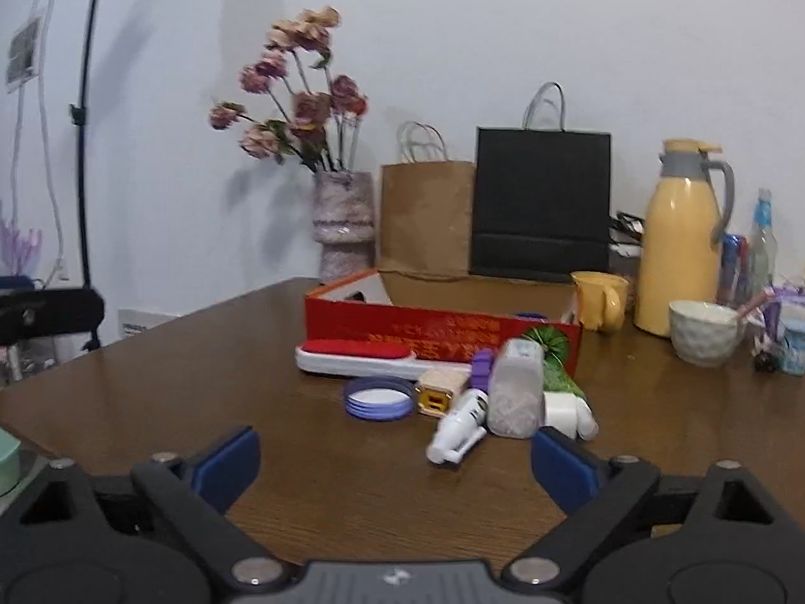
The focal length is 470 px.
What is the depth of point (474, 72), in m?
0.874
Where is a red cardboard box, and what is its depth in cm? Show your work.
Pixel: (447, 319)
Edge pixels: (305, 300), (581, 331)
Size in pixels = √((581 − 305)² + (331 − 300)²) = 278 px
Actual size ≈ 31.6 cm
Depth = focal length × actual size / size in pixels = 470 × 31.6 / 278 = 53.4 cm
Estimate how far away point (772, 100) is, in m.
0.659
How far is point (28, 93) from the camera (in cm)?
140.0
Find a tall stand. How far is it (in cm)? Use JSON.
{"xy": [80, 178], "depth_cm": 89.2}
